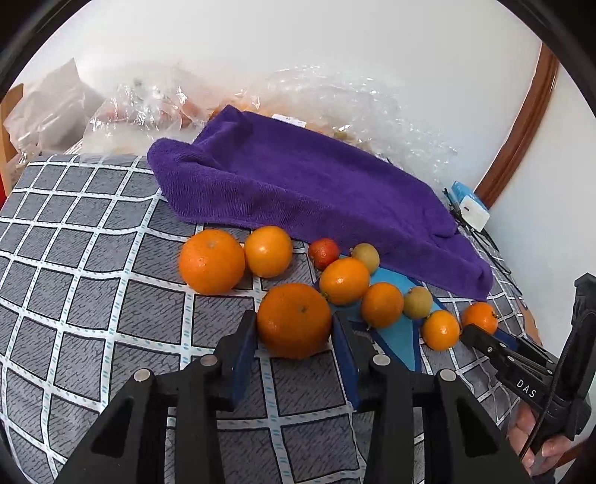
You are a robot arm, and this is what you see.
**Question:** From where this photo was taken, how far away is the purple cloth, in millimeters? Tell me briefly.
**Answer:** I'd say 227 mm.

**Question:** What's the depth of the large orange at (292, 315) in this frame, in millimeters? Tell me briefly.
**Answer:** Approximately 104 mm.

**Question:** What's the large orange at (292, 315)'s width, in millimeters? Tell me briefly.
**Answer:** About 37 mm, judging by the image.

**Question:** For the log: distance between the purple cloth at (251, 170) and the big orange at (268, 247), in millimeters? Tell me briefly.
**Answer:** ~129 mm

